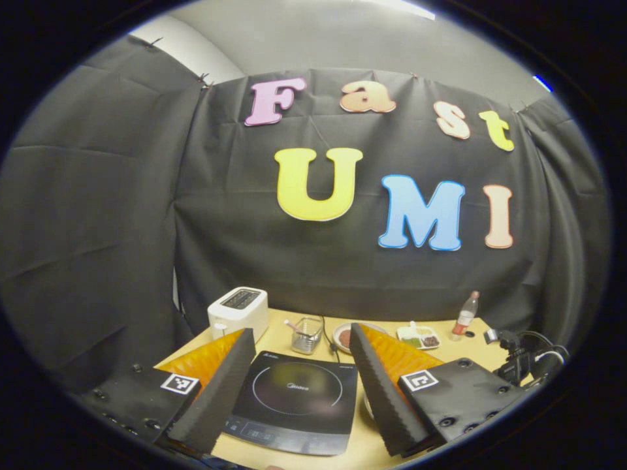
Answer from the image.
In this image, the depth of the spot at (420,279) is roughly 77 cm.
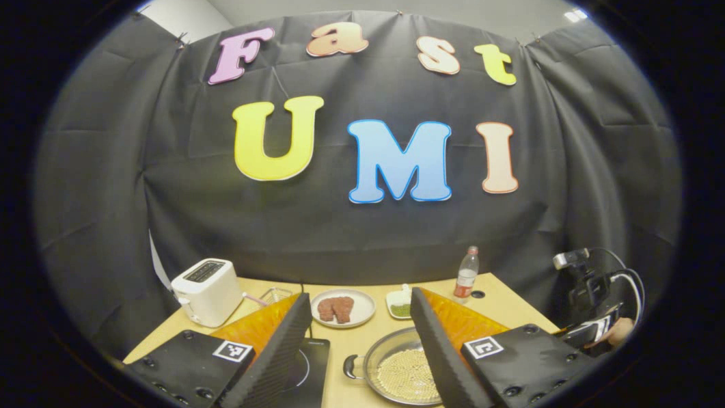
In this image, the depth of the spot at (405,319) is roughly 58 cm.
